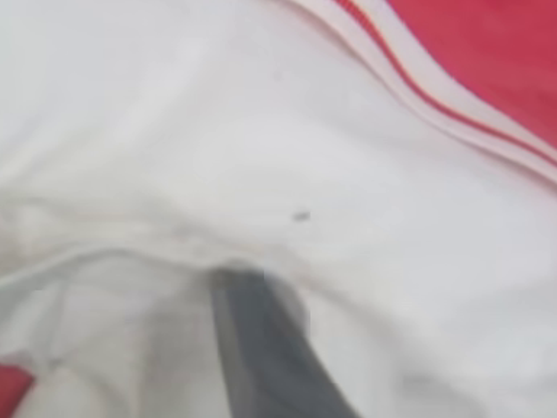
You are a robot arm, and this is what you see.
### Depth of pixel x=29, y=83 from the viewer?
114 mm

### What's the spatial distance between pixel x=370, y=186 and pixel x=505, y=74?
60 mm

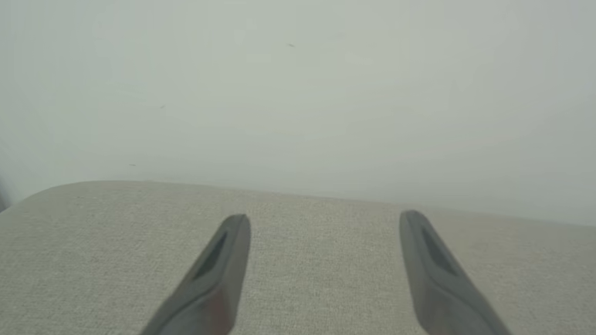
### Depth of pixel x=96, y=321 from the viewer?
292 mm

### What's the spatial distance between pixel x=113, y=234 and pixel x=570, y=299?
452 mm

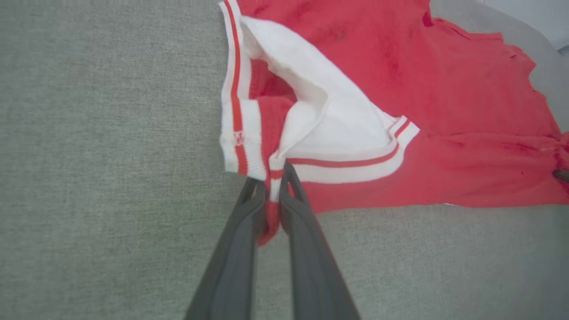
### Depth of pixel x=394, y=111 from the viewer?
195 mm

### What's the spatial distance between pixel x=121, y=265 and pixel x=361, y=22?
269 mm

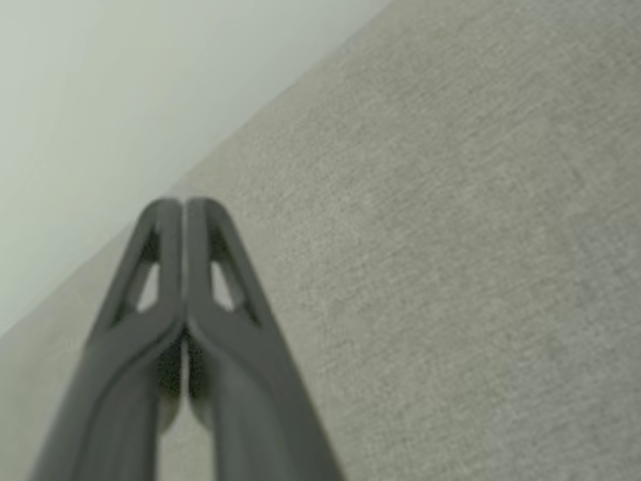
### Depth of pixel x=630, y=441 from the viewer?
207 mm

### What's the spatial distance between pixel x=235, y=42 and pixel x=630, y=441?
532 mm

